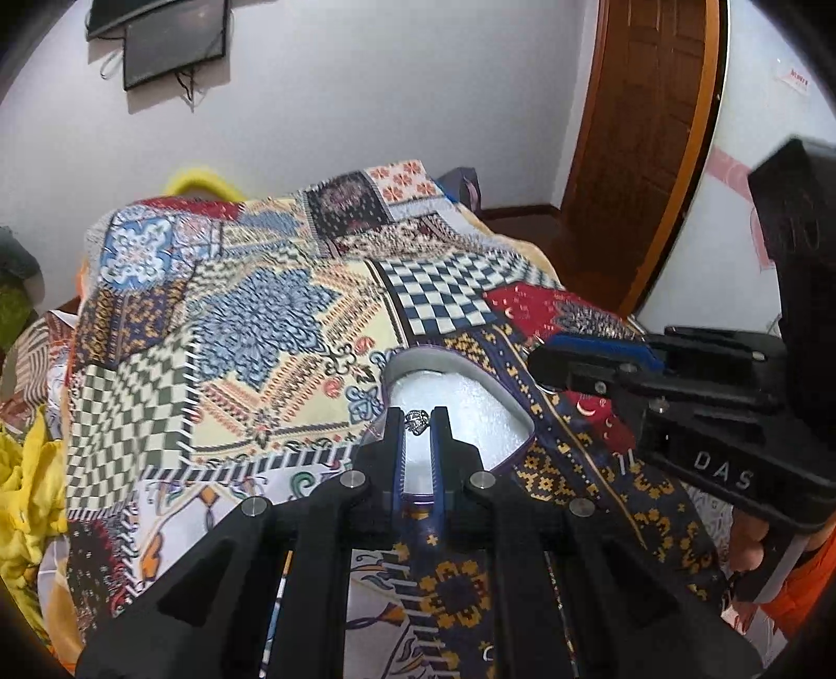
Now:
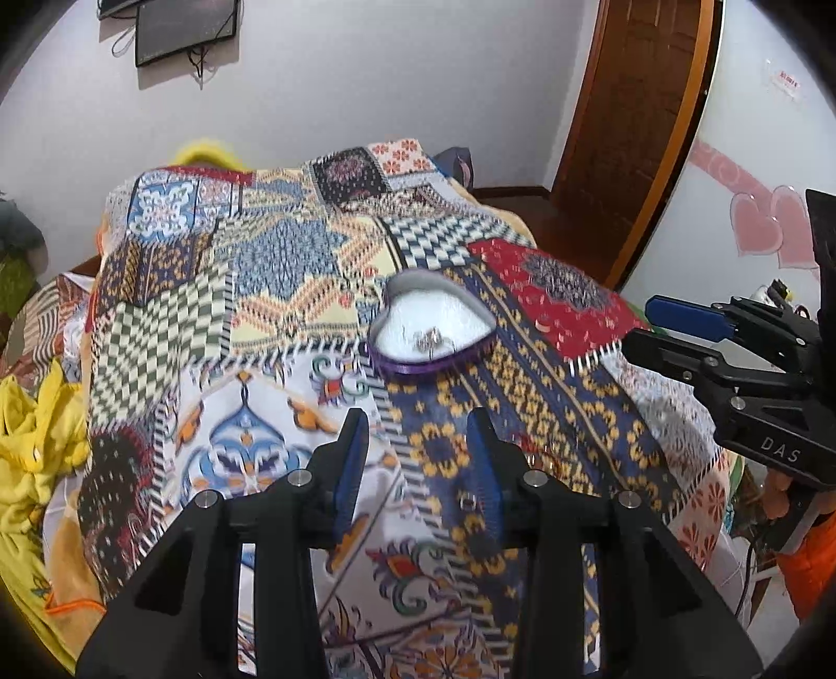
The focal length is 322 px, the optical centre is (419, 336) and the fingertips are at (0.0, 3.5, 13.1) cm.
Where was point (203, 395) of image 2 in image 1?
[161, 519]
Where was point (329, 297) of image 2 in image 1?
[311, 384]
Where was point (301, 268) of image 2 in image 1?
[276, 341]
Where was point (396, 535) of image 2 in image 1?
out of view
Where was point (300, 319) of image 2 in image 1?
[273, 419]
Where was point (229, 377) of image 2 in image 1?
[190, 495]
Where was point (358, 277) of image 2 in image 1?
[348, 353]
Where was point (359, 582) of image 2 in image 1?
out of view
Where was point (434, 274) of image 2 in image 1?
[446, 349]
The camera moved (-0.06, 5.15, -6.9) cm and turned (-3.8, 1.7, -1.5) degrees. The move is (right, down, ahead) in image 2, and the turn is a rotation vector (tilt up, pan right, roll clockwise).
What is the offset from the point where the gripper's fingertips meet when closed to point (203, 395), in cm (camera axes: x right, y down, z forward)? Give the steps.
Same point in image 1: (161, 519)
Lens distortion: too large to triangulate
Depth ≈ 18.3 cm
Right of the camera ≈ -14.9 cm
Down from the camera ≈ 4.0 cm
From the fingertips = (right, down, depth) − fingertips = (-14.9, 4.0, 18.3) − (0.0, 3.5, 13.1) = (-14.9, 0.5, 5.2) cm
Would closing now pinch that exact spot? no
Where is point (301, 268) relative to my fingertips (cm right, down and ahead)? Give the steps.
Same point in image 1: (276, 341)
Lens distortion: too large to triangulate
Depth ≈ 28.7 cm
Right of the camera ≈ -11.2 cm
Down from the camera ≈ -6.5 cm
From the fingertips = (right, down, depth) − fingertips = (-11.2, -6.5, 28.7) − (0.0, 3.5, 13.1) = (-11.2, -10.0, 15.6) cm
Would closing now pinch that exact spot? no
